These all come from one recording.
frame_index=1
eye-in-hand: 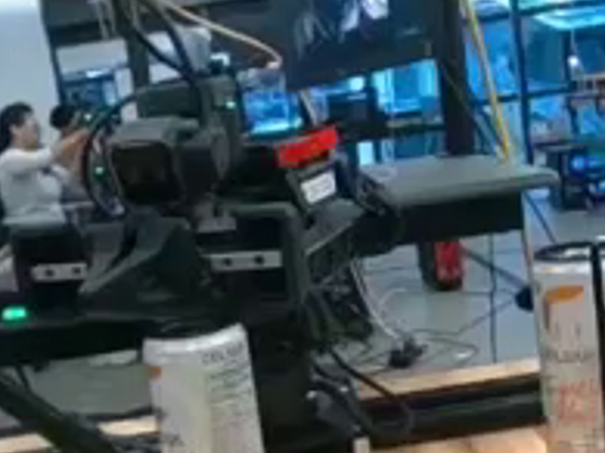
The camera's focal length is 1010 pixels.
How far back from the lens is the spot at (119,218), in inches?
Approx. 24.5 inches.
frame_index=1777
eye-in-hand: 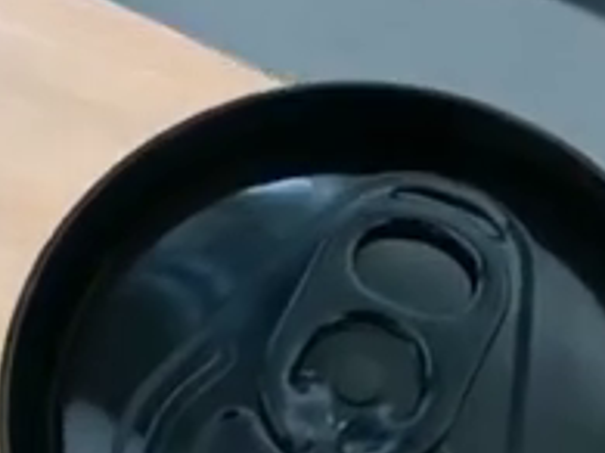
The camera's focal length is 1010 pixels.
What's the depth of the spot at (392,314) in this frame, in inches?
Approx. 3.5 inches.
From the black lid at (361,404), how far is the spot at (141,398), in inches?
Approx. 0.8 inches.
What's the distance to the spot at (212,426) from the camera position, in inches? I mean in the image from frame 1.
Approx. 18.6 inches.
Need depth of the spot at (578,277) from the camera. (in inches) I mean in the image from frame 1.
Approx. 23.1 inches.
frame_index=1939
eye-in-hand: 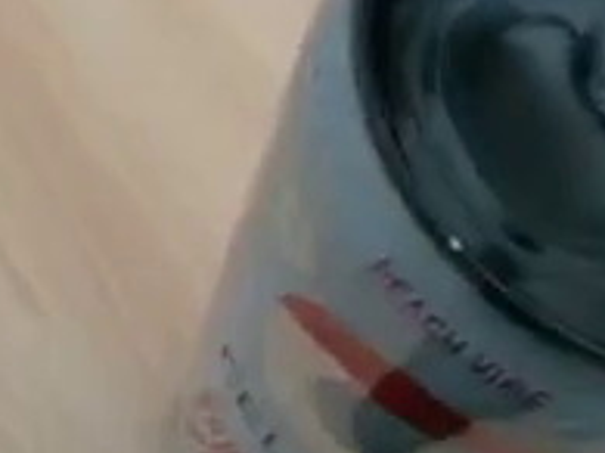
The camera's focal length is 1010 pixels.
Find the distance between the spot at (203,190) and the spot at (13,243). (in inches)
Approx. 1.9 inches.
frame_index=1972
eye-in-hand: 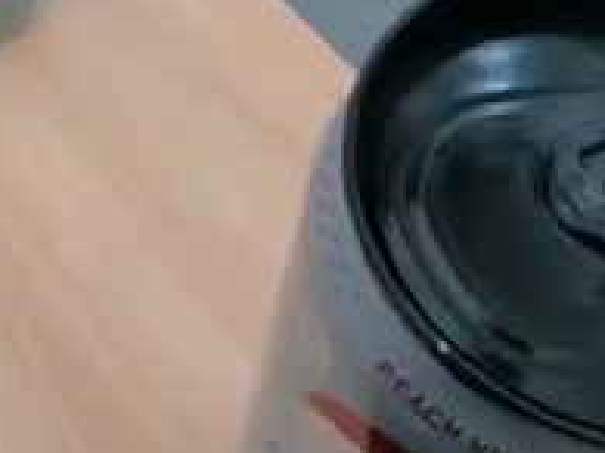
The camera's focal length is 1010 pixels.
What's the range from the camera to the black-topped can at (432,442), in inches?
Approx. 4.4 inches.
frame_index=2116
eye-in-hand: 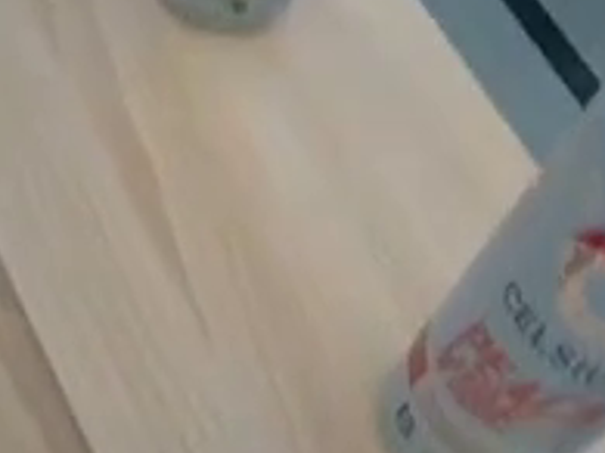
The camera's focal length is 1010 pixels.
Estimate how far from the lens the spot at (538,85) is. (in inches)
Approx. 72.8 inches.
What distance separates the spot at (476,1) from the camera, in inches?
Approx. 76.3 inches.
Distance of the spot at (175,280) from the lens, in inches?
Approx. 12.9 inches.
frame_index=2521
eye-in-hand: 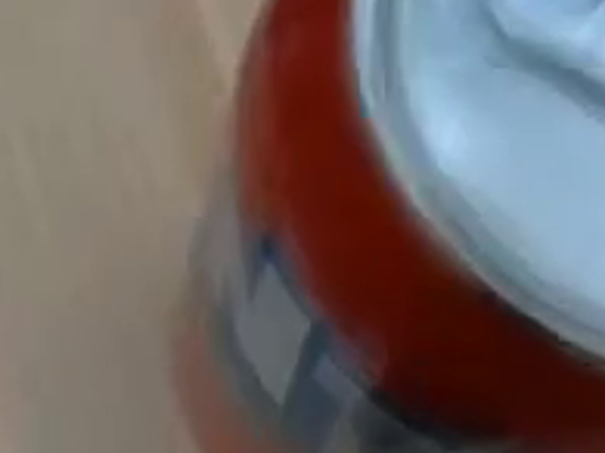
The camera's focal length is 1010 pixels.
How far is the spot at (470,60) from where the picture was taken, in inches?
Approx. 4.5 inches.
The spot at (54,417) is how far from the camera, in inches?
Approx. 7.2 inches.
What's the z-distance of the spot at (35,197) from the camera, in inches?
Approx. 7.7 inches.
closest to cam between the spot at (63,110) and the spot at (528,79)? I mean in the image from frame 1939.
The spot at (528,79).
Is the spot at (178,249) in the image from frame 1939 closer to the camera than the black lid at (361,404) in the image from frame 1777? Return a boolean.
False
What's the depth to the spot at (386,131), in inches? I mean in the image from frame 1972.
Approx. 4.5 inches.
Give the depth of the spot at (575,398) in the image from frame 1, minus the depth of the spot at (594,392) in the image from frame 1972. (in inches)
19.4 inches.
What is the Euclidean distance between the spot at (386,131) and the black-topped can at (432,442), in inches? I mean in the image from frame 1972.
Approx. 1.4 inches.
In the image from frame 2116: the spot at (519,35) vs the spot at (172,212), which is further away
The spot at (519,35).
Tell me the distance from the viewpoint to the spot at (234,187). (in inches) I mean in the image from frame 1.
Approx. 27.9 inches.
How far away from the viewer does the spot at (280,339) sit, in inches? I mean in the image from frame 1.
Approx. 29.2 inches.
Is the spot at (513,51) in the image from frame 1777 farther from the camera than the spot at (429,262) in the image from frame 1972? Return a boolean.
True
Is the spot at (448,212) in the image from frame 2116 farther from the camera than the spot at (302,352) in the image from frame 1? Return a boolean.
False
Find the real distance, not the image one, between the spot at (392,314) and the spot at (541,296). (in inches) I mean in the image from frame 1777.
Approx. 0.6 inches.
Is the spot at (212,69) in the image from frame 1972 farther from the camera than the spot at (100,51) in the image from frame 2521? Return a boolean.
True
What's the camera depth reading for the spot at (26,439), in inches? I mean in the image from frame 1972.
Approx. 9.2 inches.
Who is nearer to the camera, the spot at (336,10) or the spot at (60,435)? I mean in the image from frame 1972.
The spot at (60,435).
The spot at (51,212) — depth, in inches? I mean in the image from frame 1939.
Approx. 9.3 inches.
